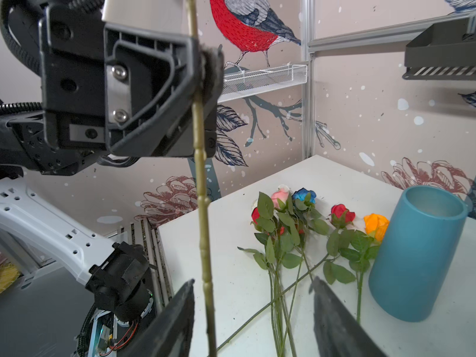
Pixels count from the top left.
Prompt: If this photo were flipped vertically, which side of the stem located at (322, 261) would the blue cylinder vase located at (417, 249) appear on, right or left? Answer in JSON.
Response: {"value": "right"}

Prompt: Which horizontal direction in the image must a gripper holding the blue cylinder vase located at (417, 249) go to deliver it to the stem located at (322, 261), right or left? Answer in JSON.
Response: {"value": "left"}

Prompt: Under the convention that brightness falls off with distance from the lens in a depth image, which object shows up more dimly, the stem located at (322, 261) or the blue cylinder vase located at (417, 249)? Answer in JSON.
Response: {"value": "the stem"}

